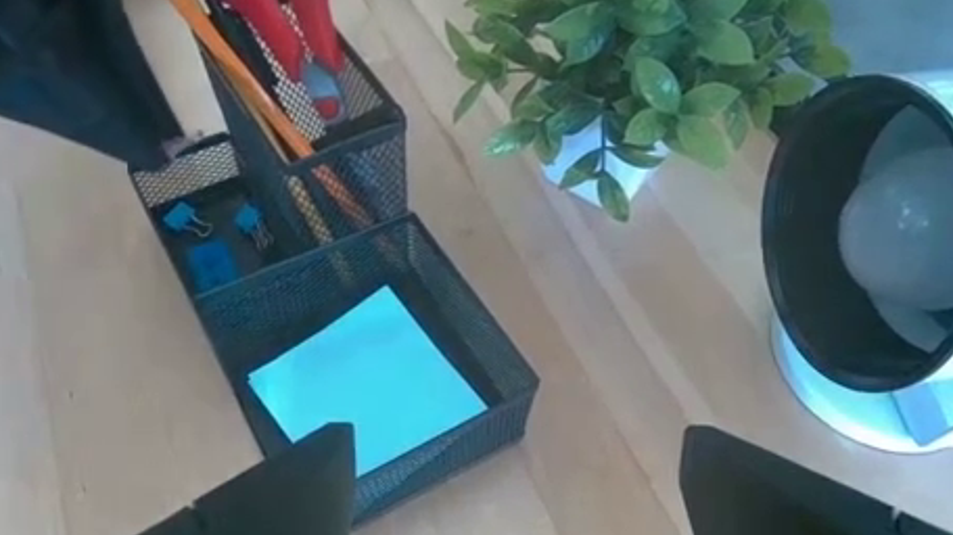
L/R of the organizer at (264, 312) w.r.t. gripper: left
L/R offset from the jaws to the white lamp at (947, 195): right by 15 cm
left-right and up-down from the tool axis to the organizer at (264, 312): left by 10 cm / down by 3 cm
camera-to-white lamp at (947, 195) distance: 22 cm
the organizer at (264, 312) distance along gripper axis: 20 cm
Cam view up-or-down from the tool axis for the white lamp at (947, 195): up
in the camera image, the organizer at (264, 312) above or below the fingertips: above
